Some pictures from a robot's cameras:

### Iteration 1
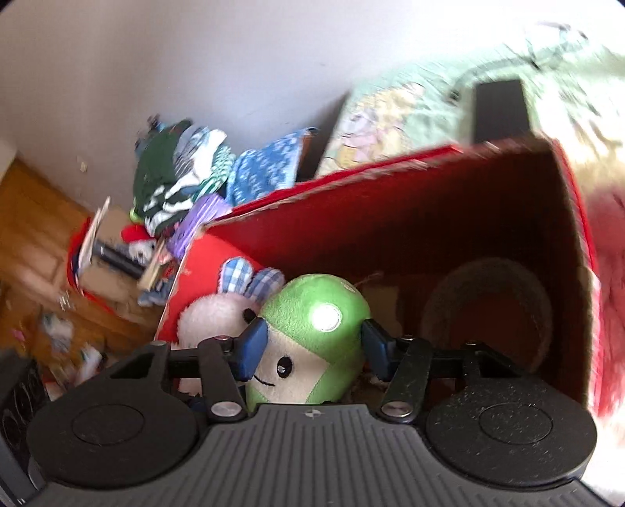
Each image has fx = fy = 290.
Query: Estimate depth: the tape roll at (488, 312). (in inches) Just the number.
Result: 7.3
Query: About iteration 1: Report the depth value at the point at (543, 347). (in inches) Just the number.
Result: 4.3

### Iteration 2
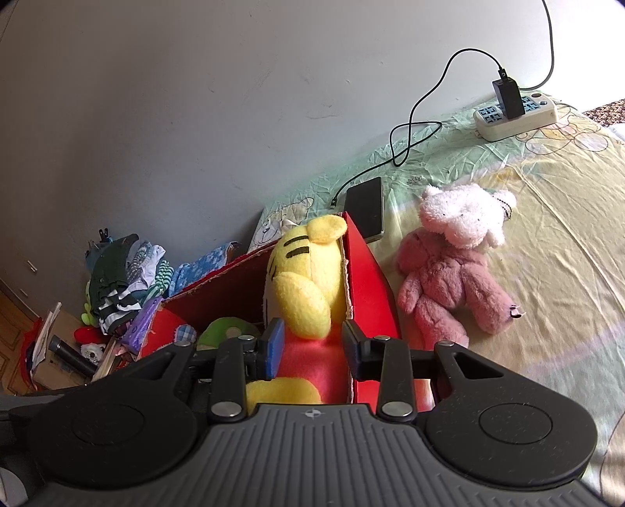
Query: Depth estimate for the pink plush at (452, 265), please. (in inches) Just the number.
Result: 10.3
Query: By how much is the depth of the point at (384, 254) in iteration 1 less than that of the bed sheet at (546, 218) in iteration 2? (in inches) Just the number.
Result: 1.8

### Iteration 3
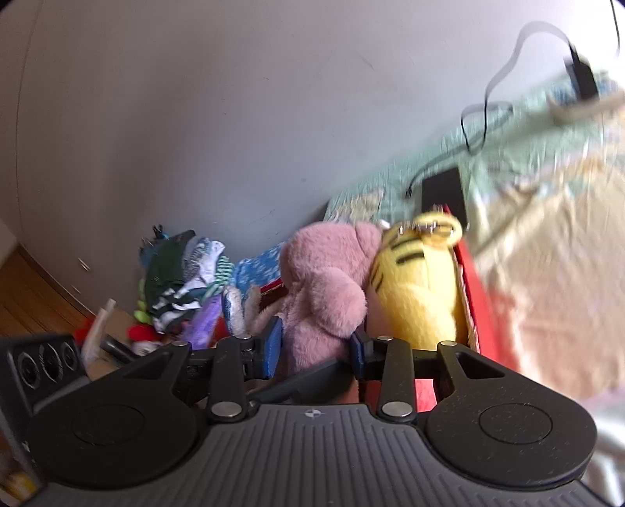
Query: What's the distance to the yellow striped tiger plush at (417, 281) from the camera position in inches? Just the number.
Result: 5.9
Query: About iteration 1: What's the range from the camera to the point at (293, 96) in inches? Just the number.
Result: 23.1
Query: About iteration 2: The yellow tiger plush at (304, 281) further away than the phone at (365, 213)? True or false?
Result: false
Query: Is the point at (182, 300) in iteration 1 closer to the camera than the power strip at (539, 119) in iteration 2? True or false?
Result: true
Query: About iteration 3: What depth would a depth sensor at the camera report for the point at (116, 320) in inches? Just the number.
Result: 37.9
